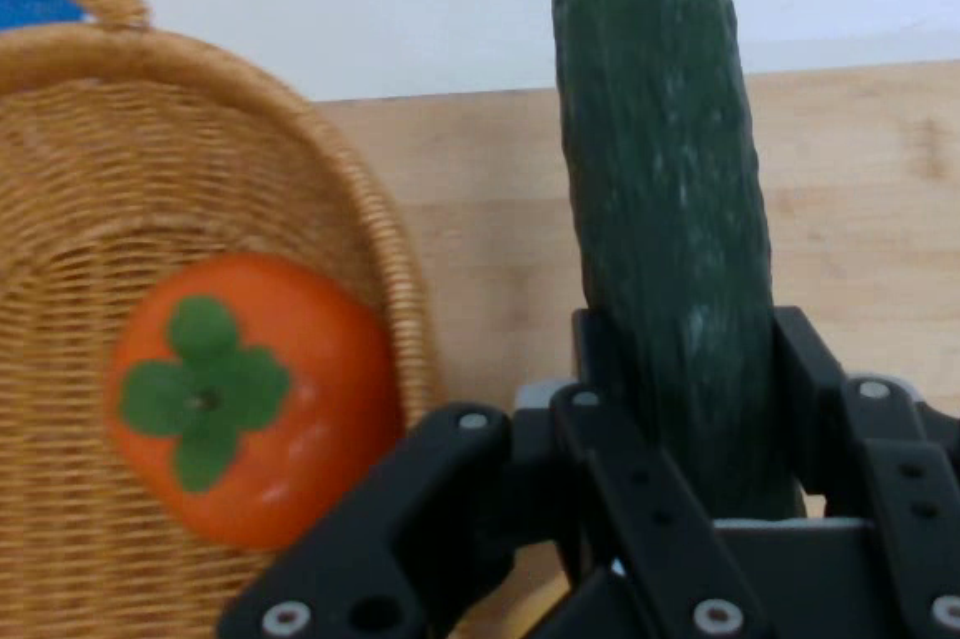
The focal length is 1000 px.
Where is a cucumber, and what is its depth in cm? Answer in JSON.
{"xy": [665, 186], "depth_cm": 17.5}
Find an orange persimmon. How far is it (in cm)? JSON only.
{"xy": [248, 394], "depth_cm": 27.8}
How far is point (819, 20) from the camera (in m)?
0.365
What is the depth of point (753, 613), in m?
0.094
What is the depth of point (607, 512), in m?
0.114
